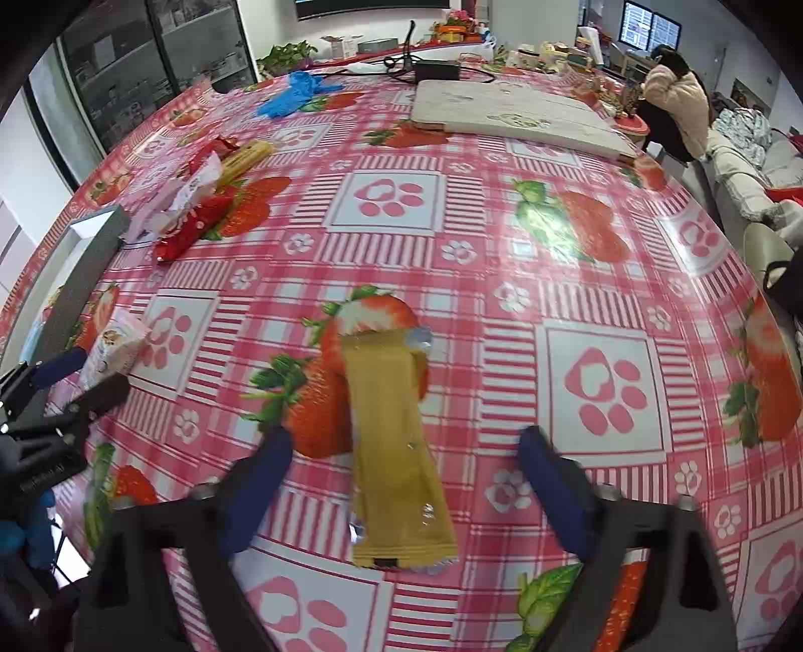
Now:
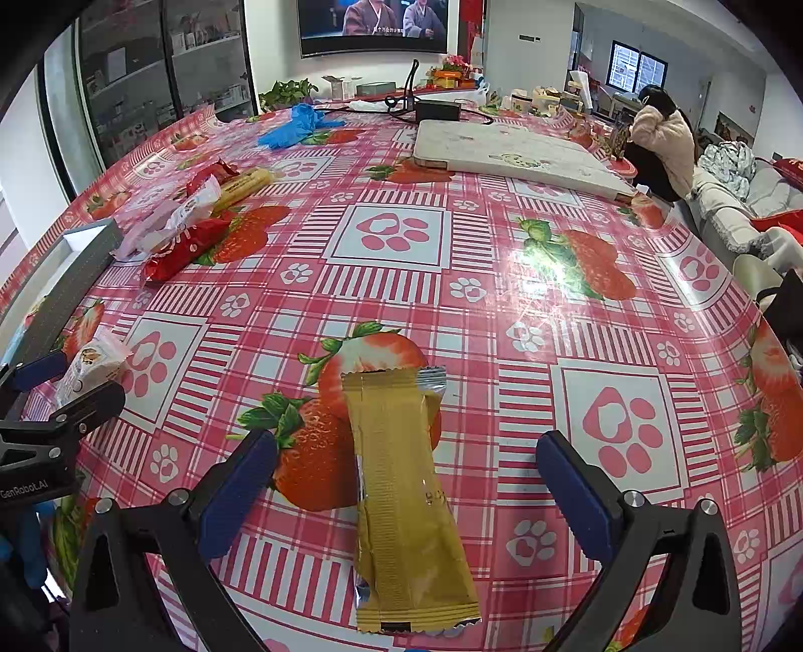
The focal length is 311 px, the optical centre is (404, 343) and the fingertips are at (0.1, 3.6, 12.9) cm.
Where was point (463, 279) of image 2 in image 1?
[455, 241]
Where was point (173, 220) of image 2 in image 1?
[179, 200]
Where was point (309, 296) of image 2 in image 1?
[311, 264]
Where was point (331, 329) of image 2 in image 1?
[331, 294]
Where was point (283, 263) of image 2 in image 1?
[286, 234]
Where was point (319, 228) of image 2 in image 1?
[319, 197]
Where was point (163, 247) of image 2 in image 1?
[171, 228]
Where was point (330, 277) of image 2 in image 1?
[330, 244]
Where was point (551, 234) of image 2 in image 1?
[545, 196]
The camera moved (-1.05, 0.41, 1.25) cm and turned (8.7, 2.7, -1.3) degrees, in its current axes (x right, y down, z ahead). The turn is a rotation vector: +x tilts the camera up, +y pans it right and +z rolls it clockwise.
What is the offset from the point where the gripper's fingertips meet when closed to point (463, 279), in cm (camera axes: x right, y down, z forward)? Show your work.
In image 1: (455, 241)
Lens distortion: small
Corrected for the turn = (455, 241) rotated by (-8.7, -2.7, 1.3) degrees = (440, 293)
Parallax in x = 440 - 463 = -23 px
Pixels from centre = 440 - 404 = 36 px
Depth = (focal length · move right - pixels from centre · move ahead) / parallax = (311 · (-1.05) - 36 · 1.25) / (-23) = (-326.55 - 45) / (-23) = -371.55 / (-23) = 16.2 cm
Right of the camera = (x - centre x) · depth / focal length = (463 - 404) · 16.2 / 311 = 3.1 cm
Down from the camera = (y - centre y) · depth / focal length = (279 - 343) · 16.2 / 311 = -3.3 cm
From the fingertips = (right, down, depth) - fingertips = (3.1, -3.3, 16.2) - (0.1, 3.6, 12.9) = (3.0, -6.9, 3.3) cm
Between the fingers? no
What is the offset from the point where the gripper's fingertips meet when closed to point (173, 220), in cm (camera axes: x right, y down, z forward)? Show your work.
In image 1: (179, 200)
Lens distortion: too large to triangulate
Estimated depth ≈ 18.6 cm
Right of the camera ≈ -18.8 cm
Down from the camera ≈ -10.0 cm
From the fingertips = (right, down, depth) - fingertips = (-18.8, -10.0, 18.6) - (0.1, 3.6, 12.9) = (-18.9, -13.6, 5.7) cm
Between the fingers? no
